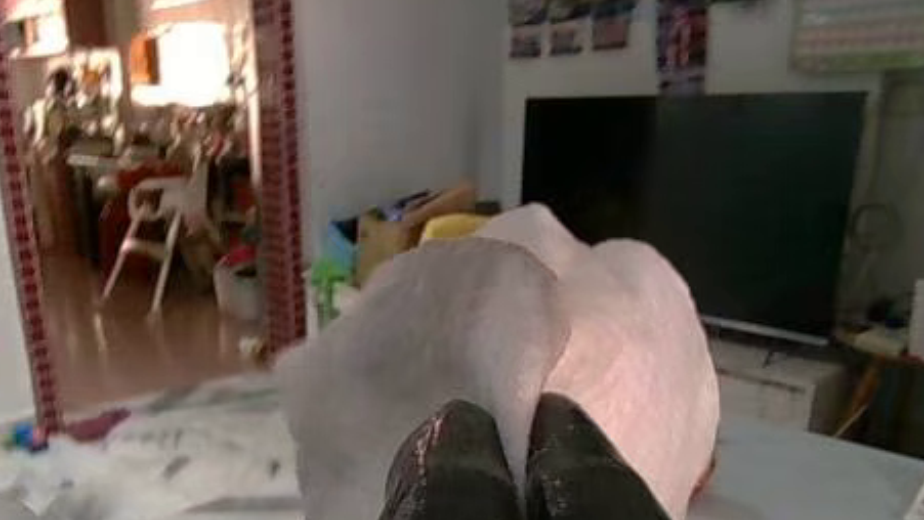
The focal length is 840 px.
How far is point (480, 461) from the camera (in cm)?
7.6
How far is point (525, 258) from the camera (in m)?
0.112
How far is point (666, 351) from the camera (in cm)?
13.4
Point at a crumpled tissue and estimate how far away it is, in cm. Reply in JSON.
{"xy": [478, 355], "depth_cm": 10.0}
